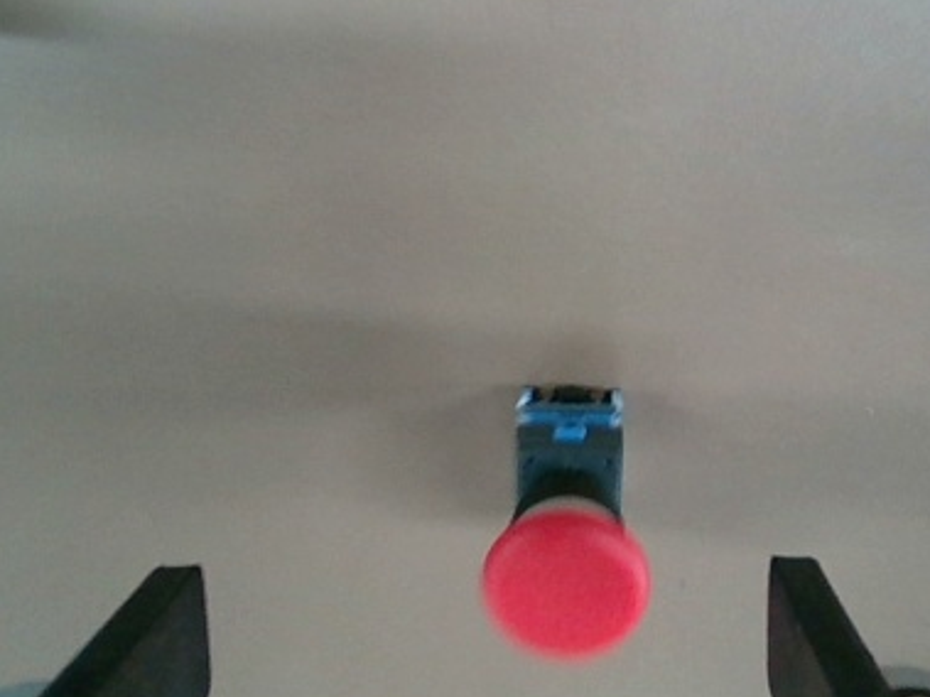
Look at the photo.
Query: Say whether the red button at pixel 568,553 is less than 13 cm from the pincer tips.
Result: Yes
